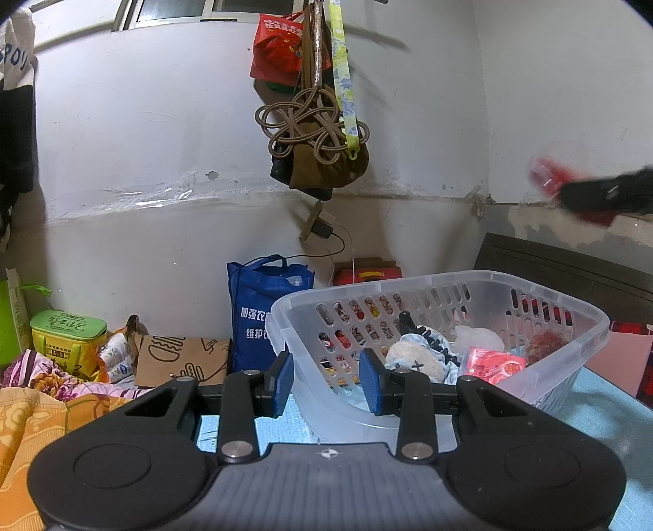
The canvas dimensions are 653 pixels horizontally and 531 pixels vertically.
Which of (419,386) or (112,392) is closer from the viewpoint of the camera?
(419,386)

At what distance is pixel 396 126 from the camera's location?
40.08 inches

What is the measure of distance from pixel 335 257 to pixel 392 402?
98.1cm

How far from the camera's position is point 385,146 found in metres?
1.03

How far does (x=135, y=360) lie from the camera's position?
83.3 centimetres

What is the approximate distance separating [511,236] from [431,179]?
437mm

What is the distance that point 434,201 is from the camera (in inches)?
45.56

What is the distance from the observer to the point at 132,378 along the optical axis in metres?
0.79

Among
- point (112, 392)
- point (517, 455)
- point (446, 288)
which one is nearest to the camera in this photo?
point (517, 455)

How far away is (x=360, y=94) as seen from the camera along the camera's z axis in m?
0.94

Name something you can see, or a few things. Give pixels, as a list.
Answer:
- blue table (603, 413)
- clear plastic basket (530, 286)

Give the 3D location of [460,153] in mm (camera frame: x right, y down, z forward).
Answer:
(584, -598, 1139)

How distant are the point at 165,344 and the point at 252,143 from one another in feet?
2.33

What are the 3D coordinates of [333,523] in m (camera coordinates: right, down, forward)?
(0.001, 0.041, 0.042)

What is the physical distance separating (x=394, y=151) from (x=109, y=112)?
40.50 inches

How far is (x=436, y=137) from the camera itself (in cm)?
108.3

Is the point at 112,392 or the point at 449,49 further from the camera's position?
the point at 449,49

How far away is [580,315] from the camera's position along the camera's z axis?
0.20 metres
